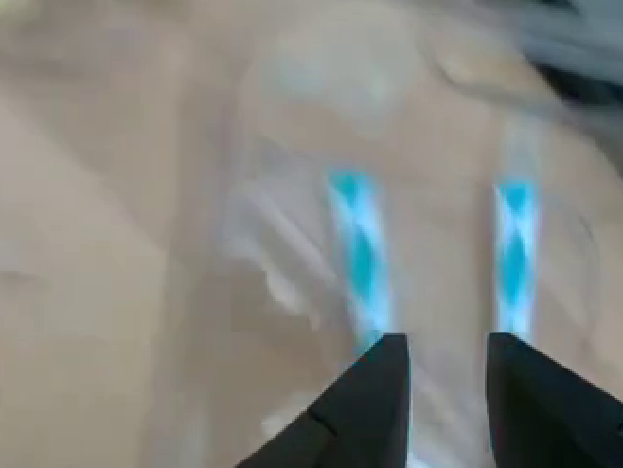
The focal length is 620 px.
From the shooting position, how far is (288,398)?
220 millimetres

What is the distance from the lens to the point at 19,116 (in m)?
0.220

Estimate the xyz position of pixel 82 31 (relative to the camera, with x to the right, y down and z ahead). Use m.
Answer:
(-0.076, -0.068, 0.218)

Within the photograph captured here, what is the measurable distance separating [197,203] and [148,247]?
23 millimetres

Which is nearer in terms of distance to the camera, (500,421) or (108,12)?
(500,421)

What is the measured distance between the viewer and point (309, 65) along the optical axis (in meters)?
0.236

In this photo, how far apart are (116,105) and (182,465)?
0.414 ft

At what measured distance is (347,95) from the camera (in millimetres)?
237

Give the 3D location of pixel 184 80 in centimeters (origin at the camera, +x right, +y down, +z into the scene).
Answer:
(-4.5, -5.5, 22.9)

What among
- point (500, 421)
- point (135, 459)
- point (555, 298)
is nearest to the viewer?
point (500, 421)

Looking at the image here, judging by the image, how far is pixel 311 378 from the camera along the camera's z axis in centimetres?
22.2

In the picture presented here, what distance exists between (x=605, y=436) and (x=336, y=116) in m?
0.185

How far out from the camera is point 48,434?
0.686 feet

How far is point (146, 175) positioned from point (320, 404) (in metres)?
0.163

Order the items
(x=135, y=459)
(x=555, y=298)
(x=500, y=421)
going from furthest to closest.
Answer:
(x=555, y=298), (x=135, y=459), (x=500, y=421)

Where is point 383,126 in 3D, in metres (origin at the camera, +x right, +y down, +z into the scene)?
(0.028, -0.041, 0.236)

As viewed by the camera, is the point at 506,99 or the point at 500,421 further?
the point at 506,99

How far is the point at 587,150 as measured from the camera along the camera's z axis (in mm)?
246

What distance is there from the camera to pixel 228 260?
0.224 m

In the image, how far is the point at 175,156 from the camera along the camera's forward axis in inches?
8.87

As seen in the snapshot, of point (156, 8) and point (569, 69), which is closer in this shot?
point (156, 8)

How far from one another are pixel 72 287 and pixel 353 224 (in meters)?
0.098
